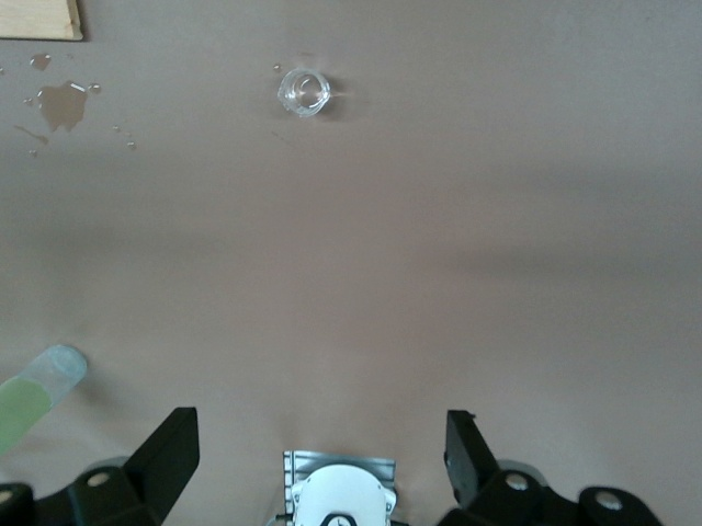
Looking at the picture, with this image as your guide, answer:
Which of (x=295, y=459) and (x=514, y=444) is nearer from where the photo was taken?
(x=514, y=444)

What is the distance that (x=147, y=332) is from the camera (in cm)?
66.0

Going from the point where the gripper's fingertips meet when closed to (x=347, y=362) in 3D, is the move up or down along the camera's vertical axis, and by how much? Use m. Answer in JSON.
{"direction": "down", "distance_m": 0.090}

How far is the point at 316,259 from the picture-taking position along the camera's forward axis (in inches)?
23.13

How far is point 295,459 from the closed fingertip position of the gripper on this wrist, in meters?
0.66

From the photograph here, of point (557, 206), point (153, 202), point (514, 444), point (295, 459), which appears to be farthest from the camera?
point (295, 459)

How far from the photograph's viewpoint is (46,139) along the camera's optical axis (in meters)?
0.55

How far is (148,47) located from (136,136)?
0.352 ft

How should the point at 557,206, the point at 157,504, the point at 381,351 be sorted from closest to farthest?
1. the point at 157,504
2. the point at 557,206
3. the point at 381,351

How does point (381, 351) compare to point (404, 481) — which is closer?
point (381, 351)

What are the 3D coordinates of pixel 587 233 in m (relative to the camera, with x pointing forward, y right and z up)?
(0.545, 0.302, 0.040)

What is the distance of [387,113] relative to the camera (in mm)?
503

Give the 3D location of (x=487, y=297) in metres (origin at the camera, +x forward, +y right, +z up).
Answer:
(0.593, 0.187, -0.045)

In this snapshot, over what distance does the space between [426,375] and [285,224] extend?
31.5 centimetres

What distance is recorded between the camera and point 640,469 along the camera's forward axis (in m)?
0.70

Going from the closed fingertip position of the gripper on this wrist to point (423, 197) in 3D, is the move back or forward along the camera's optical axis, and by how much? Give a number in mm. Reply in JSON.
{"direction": "forward", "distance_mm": 378}

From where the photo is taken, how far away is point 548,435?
0.69 m

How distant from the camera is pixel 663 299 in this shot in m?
0.57

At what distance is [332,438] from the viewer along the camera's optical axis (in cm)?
72.4

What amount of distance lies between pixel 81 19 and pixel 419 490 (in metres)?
0.86

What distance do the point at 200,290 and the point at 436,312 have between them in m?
0.34

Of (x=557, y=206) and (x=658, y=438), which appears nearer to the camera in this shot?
(x=557, y=206)

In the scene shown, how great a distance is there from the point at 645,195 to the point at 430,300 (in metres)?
0.30

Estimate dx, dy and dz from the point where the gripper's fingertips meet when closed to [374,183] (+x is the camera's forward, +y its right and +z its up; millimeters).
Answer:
(375, 37, 163)

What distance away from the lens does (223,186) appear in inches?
21.83

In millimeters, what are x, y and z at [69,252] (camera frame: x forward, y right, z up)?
(612, -414, 18)

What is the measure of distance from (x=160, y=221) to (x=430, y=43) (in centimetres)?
41.3
